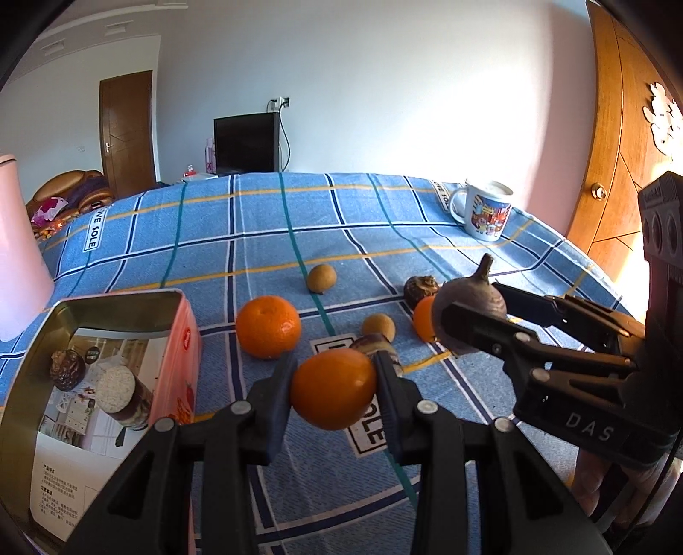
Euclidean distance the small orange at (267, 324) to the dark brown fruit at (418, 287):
6 inches
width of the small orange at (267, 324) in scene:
2 inches
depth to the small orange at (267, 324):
6 inches
